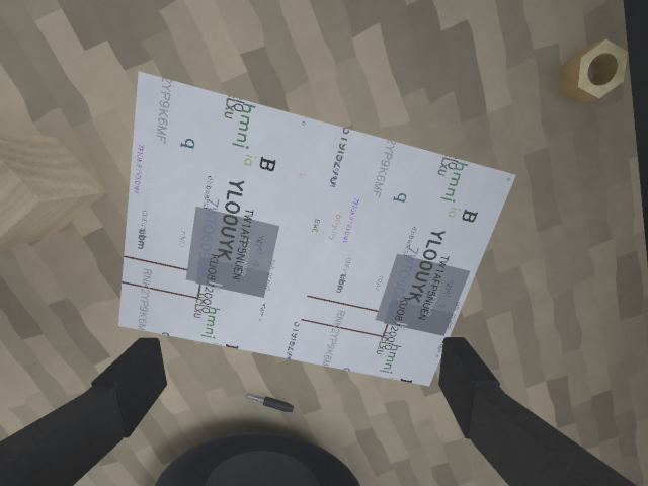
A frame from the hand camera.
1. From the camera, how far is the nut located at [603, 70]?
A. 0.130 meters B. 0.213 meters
B. 0.213 meters
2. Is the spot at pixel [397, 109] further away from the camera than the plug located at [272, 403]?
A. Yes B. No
B. No
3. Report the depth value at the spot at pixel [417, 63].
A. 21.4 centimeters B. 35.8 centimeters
A. 21.4 centimeters
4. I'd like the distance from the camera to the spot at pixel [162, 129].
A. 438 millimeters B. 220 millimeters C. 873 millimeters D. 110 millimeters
B. 220 millimeters
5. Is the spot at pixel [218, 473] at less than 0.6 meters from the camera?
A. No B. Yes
B. Yes
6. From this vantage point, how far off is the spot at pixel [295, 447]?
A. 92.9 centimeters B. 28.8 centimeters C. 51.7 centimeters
B. 28.8 centimeters
